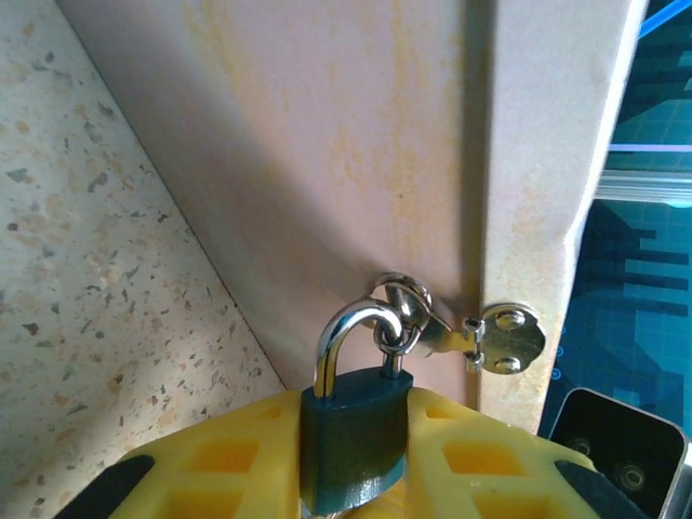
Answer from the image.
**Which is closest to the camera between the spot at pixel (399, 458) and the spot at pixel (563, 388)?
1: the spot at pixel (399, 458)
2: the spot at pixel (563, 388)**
1

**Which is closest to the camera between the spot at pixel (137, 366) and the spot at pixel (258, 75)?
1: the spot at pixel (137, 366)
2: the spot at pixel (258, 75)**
2

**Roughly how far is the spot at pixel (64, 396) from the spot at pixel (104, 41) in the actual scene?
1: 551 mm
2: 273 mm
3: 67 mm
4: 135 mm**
3

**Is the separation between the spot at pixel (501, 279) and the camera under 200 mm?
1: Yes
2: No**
1

